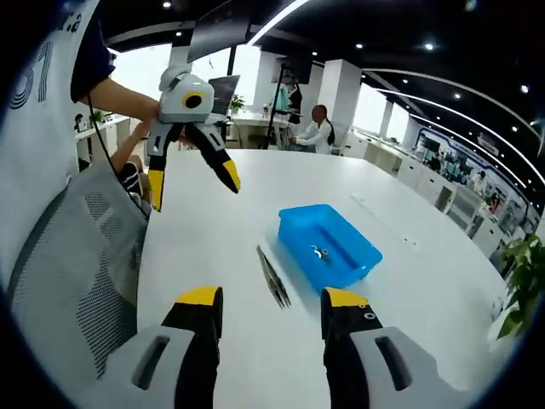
**Question:** Distance between point (264, 294) and point (216, 216) please
In centimeters, please. Digits only.
**Answer:** 19.6

**Question:** Which of point (254, 129) and point (264, 294) is the camera farther from?
**Answer:** point (254, 129)

**Question:** Given 200 cm, is point (337, 95) nearer the camera than that? (Y/N)
**Answer:** N

**Question:** For this image, determine the depth of point (412, 259). In centimeters, please. Digits only.
**Answer:** 33.0

